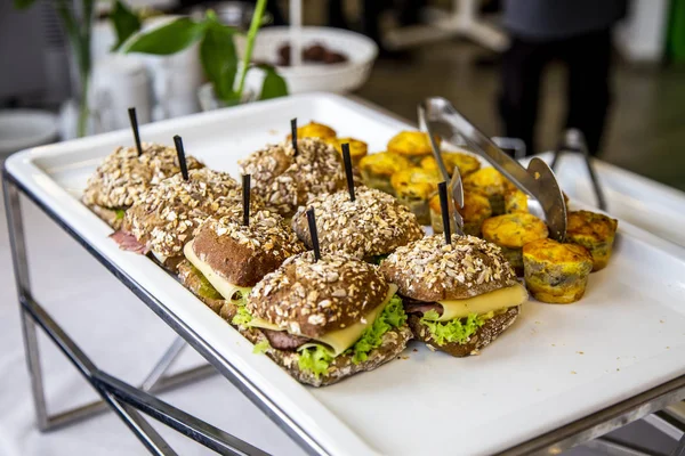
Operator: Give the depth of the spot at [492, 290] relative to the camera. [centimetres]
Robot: 80.4 cm
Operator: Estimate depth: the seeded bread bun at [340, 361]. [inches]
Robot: 29.9 in
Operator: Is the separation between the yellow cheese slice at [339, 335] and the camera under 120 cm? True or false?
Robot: True
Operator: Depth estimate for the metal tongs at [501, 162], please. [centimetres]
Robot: 91.5 cm
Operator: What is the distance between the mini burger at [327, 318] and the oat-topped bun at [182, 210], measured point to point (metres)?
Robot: 0.170 m
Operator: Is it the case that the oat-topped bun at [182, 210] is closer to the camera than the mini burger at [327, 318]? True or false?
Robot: False
